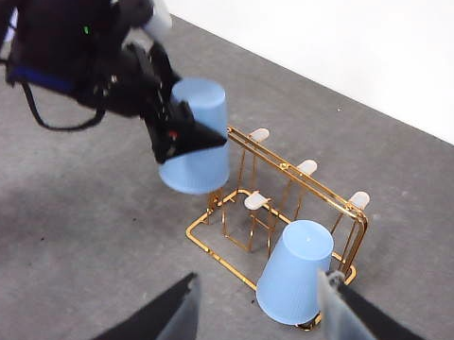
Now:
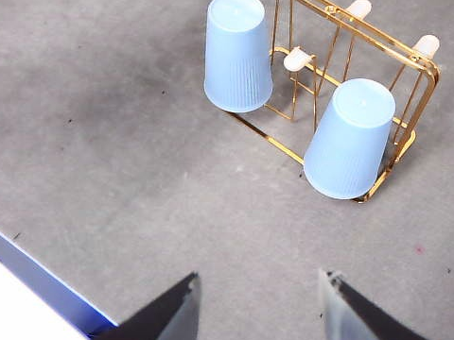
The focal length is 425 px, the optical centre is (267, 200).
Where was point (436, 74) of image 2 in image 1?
[365, 222]
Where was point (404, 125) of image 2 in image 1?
[343, 261]
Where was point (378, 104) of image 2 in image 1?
[321, 242]
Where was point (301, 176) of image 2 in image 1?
[253, 301]
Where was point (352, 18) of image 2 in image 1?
[301, 174]
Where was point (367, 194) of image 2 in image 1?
[312, 322]
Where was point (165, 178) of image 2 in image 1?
[125, 297]
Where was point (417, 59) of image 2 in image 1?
[350, 209]
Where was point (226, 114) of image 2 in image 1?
[189, 242]
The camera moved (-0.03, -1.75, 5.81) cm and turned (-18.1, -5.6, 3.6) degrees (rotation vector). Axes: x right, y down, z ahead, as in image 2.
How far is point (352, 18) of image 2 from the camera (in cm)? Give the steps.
In image 1: (301, 174)
Lens distortion: small
Without the rotation = (301, 174) rotated by (18.1, 5.6, -3.6) degrees = (341, 27)
Parallax in x = 341 - 352 = -11 px
Pixels from centre = 341 - 267 = 74 px
Depth = (focal length · move right - pixels from centre · move ahead) / parallax = (425 · (-0.03) - 74 · 5.81) / (-11) = (-12.75 - 429.94) / (-11) = -442.69 / (-11) = 40.2 cm
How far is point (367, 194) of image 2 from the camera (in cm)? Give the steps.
In image 1: (312, 322)
Lens distortion: small
Without the rotation = (312, 322) rotated by (18.1, 5.6, -3.6) degrees = (356, 181)
Parallax in y = 181 - 194 = -13 px
Pixels from centre = 181 - 200 = -19 px
Depth = (focal length · move down - pixels from centre · move ahead) / parallax = (425 · (-1.75) - (-19) · 5.81) / (-13) = (-743.75 - (-110.39)) / (-13) = -633.36 / (-13) = 48.7 cm
